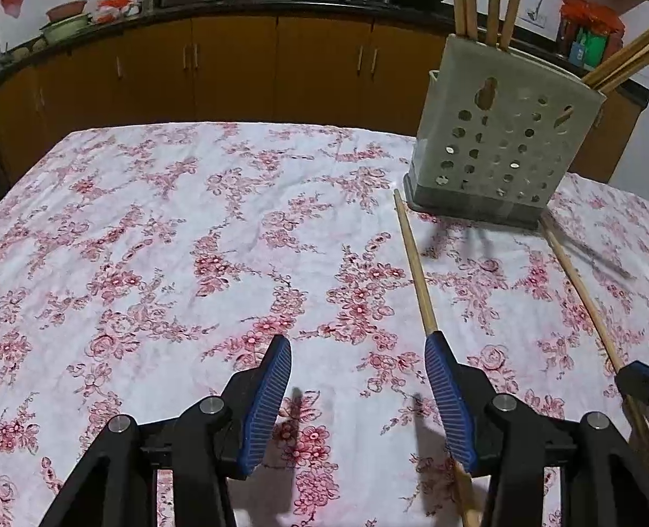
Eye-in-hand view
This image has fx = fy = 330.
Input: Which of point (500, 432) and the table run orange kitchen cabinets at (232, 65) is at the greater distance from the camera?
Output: table run orange kitchen cabinets at (232, 65)
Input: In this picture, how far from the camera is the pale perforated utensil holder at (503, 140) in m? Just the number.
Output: 0.207
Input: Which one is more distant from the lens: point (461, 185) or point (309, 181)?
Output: point (309, 181)
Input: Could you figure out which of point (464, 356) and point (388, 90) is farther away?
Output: point (388, 90)
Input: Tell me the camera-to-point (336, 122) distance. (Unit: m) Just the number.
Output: 1.369
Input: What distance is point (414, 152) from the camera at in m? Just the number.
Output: 0.266
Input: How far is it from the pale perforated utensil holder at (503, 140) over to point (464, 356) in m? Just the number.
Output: 0.159
